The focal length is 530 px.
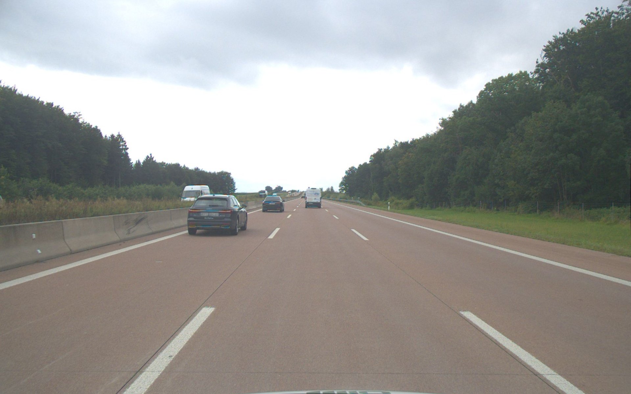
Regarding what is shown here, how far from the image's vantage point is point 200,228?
17.0 metres

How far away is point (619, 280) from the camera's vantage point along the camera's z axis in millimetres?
10256

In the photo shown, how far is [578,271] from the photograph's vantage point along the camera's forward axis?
11.5 meters

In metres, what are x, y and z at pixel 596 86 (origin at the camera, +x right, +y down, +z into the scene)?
(38.00, -14.10, 73.19)

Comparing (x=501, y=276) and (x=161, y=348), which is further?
(x=501, y=276)

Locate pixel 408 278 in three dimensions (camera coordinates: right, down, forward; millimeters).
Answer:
(1676, 1546, 10168)

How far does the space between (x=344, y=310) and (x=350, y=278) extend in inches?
111

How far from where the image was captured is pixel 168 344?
546 centimetres

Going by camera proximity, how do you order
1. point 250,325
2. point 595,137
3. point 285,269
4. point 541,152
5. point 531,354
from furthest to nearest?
point 541,152
point 595,137
point 285,269
point 250,325
point 531,354

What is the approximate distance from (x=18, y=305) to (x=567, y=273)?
10.1 metres

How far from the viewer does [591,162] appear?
60.5m

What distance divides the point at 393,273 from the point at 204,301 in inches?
174

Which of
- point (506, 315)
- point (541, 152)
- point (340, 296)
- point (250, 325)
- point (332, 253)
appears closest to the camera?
point (250, 325)

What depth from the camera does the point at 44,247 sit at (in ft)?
39.7

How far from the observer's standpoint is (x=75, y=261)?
475 inches

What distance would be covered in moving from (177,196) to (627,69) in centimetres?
6323

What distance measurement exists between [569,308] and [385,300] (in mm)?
2602

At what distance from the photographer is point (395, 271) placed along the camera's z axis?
36.4 ft

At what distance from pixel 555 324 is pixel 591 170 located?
60358mm

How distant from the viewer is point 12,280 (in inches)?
366

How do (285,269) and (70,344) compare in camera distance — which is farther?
(285,269)

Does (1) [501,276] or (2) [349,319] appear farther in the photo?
(1) [501,276]

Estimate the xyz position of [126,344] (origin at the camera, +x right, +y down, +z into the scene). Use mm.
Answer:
(-1986, 1467, 5422)
